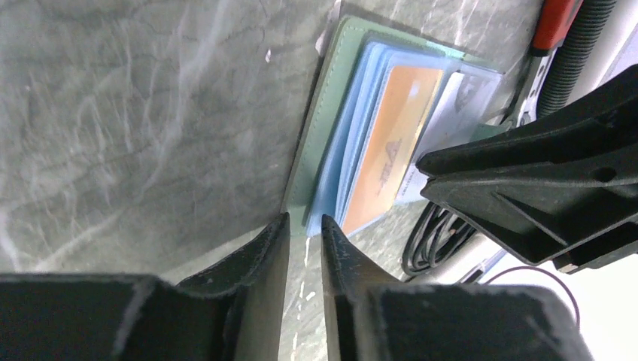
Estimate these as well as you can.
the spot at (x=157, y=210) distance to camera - 11 centimeters.
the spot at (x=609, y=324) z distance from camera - 65 centimeters.
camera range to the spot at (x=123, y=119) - 9 centimeters.
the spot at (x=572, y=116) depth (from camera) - 18 centimeters.
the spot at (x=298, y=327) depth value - 23 centimeters.
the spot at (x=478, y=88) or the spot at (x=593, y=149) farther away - The spot at (x=478, y=88).
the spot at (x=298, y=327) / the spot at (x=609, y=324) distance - 75 centimeters.
